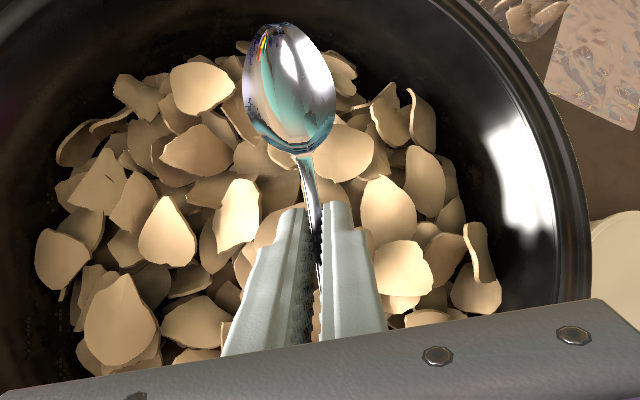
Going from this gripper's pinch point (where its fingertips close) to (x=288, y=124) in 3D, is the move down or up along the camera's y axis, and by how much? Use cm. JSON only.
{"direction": "up", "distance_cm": 4.9}

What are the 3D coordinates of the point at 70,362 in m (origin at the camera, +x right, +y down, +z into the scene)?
(-0.141, 0.092, 0.234)

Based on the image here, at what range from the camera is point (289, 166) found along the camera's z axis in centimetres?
23.4

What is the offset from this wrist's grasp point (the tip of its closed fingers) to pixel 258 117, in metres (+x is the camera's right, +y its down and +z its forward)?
(-0.028, -0.051, 0.005)

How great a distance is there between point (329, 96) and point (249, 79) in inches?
1.49

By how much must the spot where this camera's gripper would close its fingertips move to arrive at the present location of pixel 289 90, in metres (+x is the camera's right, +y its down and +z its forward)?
(-0.014, -0.066, 0.015)

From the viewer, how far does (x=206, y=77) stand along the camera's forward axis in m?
0.243

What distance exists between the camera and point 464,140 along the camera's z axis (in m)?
0.273

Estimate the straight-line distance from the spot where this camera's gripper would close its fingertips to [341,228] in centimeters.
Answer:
3.8

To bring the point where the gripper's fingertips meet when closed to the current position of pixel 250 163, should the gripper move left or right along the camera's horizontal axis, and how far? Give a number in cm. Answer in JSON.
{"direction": "left", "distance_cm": 4.2}

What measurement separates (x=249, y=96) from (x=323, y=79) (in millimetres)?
36

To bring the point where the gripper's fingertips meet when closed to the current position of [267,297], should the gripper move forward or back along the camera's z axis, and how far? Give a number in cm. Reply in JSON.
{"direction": "back", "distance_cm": 7.2}

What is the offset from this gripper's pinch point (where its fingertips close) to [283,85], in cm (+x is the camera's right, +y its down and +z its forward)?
(-1.7, -6.9, 1.5)

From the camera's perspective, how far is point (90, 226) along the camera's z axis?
0.236 metres

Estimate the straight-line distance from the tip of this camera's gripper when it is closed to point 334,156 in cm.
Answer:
5.7

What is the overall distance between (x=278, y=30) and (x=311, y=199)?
8.3 cm

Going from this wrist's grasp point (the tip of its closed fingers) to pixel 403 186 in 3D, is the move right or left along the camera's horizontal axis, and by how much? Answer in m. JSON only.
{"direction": "right", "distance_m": 0.050}

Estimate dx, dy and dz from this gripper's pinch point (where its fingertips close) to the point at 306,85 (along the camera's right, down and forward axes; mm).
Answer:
(-6, -69, 15)

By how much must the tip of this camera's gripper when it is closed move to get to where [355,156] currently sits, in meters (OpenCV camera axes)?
(0.020, -0.037, 0.044)

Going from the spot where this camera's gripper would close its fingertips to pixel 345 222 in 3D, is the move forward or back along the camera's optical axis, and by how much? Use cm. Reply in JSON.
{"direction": "back", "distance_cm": 3.0}
